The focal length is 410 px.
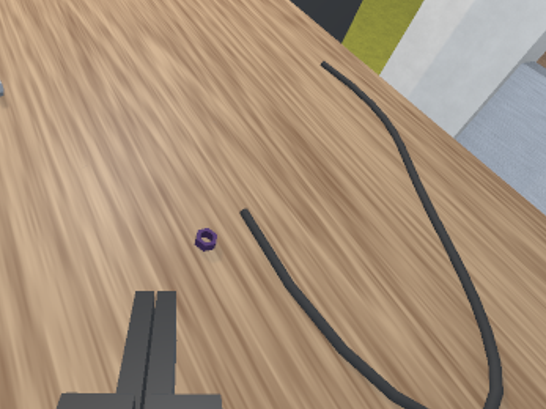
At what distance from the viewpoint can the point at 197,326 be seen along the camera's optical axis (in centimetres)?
16.9

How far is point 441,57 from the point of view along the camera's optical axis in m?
1.68

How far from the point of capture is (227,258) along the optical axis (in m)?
0.20

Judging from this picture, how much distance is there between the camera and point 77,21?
11.45 inches

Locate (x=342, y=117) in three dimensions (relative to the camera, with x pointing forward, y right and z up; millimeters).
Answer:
(311, 45, 62)

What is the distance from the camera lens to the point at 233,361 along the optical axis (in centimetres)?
16.6

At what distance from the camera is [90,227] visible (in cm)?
18.1

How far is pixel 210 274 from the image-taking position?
188 millimetres

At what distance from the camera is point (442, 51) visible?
1.67 meters

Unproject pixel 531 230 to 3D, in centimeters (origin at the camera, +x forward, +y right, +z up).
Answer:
(28.8, 14.8, -1.6)

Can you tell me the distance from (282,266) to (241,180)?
0.06 m
